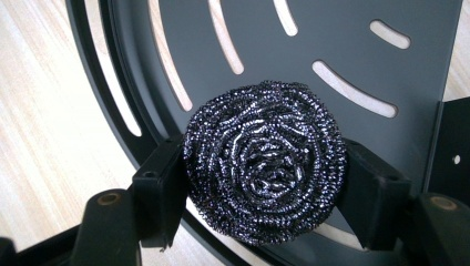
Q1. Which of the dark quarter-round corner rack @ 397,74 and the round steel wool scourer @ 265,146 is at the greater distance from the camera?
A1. dark quarter-round corner rack

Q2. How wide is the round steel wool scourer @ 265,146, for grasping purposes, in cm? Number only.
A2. 4.6

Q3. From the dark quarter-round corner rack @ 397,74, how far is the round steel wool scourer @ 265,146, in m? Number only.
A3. 0.122

